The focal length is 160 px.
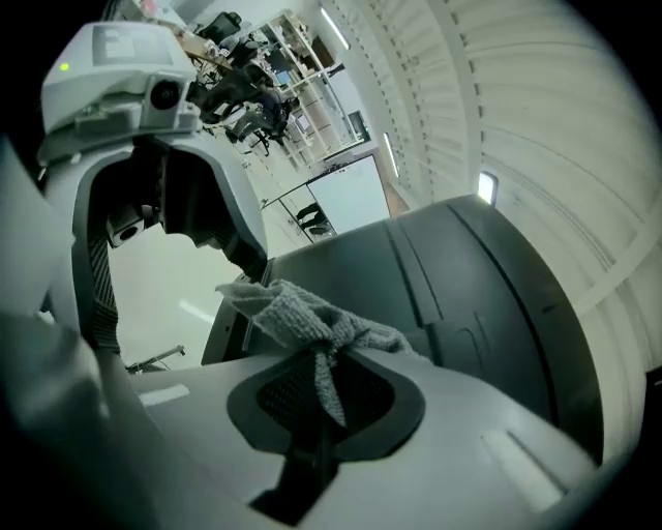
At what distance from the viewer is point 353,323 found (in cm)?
10.1

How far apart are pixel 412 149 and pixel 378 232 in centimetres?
363.1

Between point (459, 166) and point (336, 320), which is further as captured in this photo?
point (459, 166)

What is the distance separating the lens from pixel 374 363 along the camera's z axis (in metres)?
0.07

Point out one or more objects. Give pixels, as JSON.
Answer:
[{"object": "grey cloth", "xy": [309, 311]}]

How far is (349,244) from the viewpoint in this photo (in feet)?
1.05

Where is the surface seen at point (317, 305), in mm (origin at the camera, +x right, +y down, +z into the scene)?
(-10, 28, 105)

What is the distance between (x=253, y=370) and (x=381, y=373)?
6.1 centimetres

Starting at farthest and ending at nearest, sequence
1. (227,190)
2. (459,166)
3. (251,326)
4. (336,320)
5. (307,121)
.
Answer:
(307,121)
(459,166)
(251,326)
(336,320)
(227,190)

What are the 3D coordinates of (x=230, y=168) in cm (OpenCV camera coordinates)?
(-6.3, -6.0, 7.8)

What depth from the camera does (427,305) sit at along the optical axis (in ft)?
0.59

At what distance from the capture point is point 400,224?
0.29m

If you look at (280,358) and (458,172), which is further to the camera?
(458,172)

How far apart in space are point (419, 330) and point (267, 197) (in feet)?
9.28

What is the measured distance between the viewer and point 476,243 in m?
0.20

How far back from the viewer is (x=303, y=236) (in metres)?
3.26

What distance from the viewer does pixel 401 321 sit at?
7.21 inches

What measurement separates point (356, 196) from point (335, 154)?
2623 millimetres
